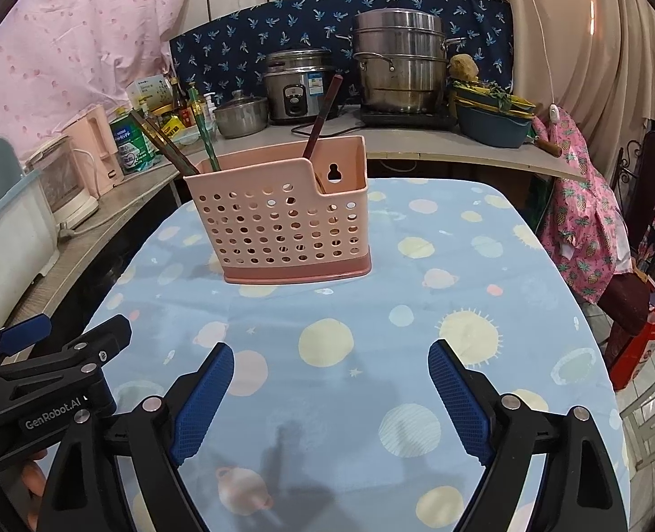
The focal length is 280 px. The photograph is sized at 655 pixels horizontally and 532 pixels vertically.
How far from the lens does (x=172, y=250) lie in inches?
16.29

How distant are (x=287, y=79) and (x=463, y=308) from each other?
81.2cm

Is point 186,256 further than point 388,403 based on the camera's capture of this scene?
Yes

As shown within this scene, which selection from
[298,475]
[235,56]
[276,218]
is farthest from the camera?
[235,56]

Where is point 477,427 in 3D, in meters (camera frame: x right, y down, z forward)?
(0.041, 0.045, 0.059)

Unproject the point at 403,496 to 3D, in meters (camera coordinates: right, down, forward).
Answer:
(0.054, 0.165, 0.143)

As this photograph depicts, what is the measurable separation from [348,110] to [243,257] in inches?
35.84

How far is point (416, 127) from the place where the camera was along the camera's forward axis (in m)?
0.71

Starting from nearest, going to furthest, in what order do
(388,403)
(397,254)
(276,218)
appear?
(388,403) → (276,218) → (397,254)

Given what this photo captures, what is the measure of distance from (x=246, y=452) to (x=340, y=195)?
0.24 m

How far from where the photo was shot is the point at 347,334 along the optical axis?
261 millimetres

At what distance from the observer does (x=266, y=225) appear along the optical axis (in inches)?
10.97

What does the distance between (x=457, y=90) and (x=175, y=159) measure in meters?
0.72

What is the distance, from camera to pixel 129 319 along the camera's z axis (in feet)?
1.00

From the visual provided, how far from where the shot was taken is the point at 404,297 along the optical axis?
287mm

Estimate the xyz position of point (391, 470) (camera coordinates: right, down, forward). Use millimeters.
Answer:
(46, 151, 161)

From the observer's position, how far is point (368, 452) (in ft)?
0.58

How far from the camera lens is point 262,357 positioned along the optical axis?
252 millimetres

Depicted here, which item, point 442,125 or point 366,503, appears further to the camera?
point 442,125

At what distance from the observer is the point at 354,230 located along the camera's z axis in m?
0.29

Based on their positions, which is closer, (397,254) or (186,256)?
(397,254)

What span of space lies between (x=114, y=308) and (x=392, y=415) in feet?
1.30

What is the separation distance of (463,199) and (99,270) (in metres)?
0.78
